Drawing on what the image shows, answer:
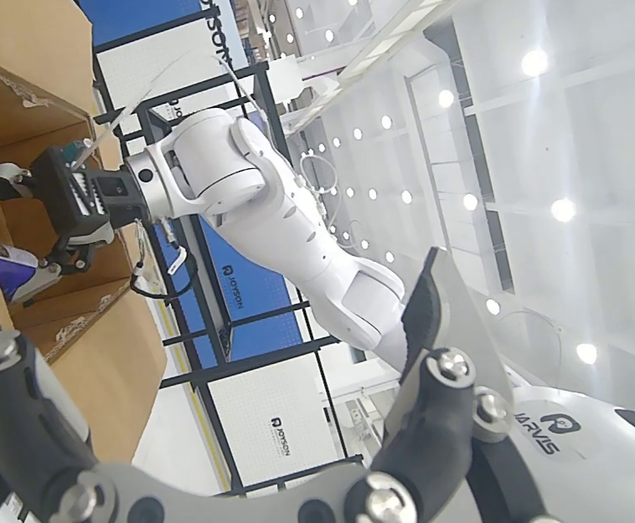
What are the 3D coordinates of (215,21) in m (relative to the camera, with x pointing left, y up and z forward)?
(0.772, 1.894, 2.938)

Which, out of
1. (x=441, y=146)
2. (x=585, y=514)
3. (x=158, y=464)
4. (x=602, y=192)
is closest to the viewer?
(x=585, y=514)

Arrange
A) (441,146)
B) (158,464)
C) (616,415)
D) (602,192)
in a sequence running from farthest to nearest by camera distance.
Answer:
1. (441,146)
2. (602,192)
3. (158,464)
4. (616,415)

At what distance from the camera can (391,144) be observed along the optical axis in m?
5.83

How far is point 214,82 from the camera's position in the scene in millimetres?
986

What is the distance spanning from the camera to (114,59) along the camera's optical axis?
9.276 ft

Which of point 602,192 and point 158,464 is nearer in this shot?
point 158,464

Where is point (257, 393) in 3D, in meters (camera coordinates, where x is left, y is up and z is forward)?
(0.532, -1.186, 3.629)

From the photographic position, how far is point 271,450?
3771 millimetres

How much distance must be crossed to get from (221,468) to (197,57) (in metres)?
3.60

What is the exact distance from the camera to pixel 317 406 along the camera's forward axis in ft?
12.35

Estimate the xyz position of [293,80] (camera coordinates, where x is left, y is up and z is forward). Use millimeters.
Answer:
(319, 2605, 5673)

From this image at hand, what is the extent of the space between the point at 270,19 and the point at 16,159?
638.6cm

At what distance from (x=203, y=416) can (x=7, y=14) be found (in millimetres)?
3773

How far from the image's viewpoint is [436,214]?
18.146 ft

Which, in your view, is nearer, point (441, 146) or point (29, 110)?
point (29, 110)

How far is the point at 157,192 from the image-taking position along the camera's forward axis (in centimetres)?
36.5

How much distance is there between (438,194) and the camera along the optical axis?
5458 millimetres

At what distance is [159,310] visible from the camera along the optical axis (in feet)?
10.46

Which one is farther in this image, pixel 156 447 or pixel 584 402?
pixel 156 447

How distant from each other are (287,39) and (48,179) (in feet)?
21.71

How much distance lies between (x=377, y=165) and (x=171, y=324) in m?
3.90
